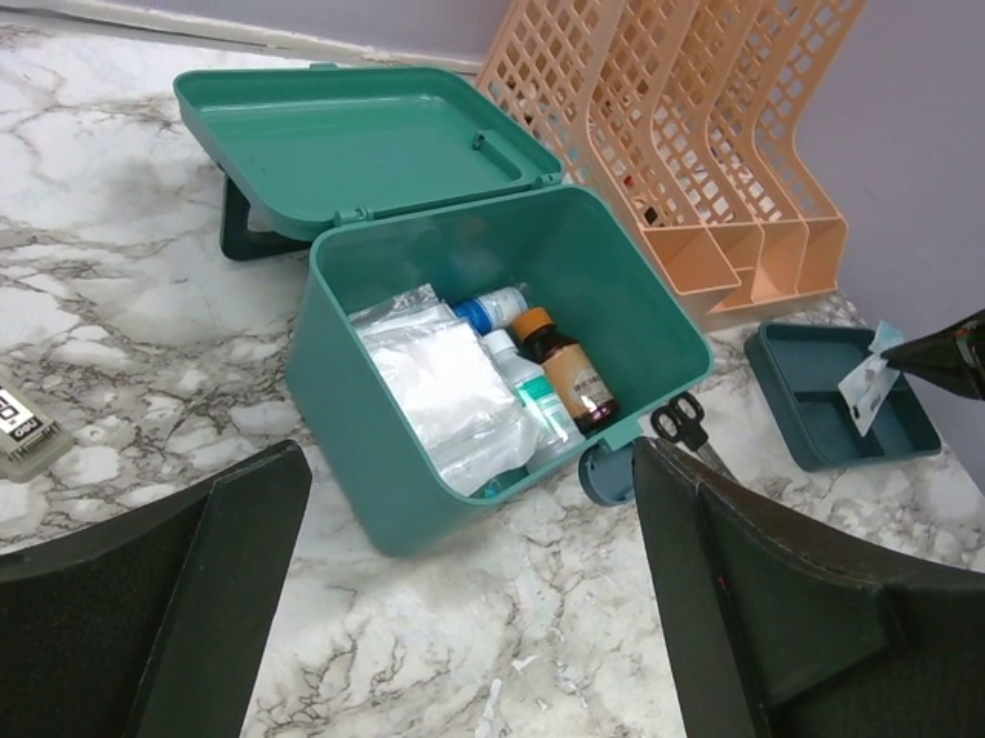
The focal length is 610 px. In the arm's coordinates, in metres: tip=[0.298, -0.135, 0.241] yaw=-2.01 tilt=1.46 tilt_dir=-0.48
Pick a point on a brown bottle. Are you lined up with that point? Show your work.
Brown bottle: at (570, 369)
Spot straight below the gripper: (306, 623)
Gap right in the picture ≈ 0.147 m
Gap up in the picture ≈ 0.175 m
Picture right, in the arm's axes = (cos(yaw), sin(yaw)) = (cos(-2.01), sin(-2.01)) = (-0.425, -0.905)
Picture up, in the arm's axes = (-sin(yaw), cos(yaw)) = (0.905, -0.425)
Move = gap right × picture right + gap up × picture up = 0.147 × (-0.425, -0.905) + 0.175 × (0.905, -0.425) = (0.096, -0.207) m
Target = tip + move = (0.298, -0.135) + (0.096, -0.207) = (0.394, -0.342) m
Length of the move = √(0.096² + (-0.207)²) = 0.228 m
Lined up (within 0.02 m)? 0.228 ≥ 0.02, so no
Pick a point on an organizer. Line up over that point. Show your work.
Organizer: at (310, 145)
Spot straight below the gripper: (306, 623)
Gap right in the picture ≈ -0.058 m
Gap up in the picture ≈ 0.269 m
Picture right, in the arm's axes = (cos(yaw), sin(yaw)) = (cos(-2.01), sin(-2.01)) = (-0.425, -0.905)
Picture up, in the arm's axes = (-sin(yaw), cos(yaw)) = (0.905, -0.425)
Move = gap right × picture right + gap up × picture up = -0.058 × (-0.425, -0.905) + 0.269 × (0.905, -0.425) = (0.268, -0.062) m
Target = tip + move = (0.298, -0.135) + (0.268, -0.062) = (0.566, -0.197) m
Length of the move = √(0.268² + (-0.062)²) = 0.275 m
Lined up before the move (within 0.02 m)? 0.275 ≥ 0.02, so no
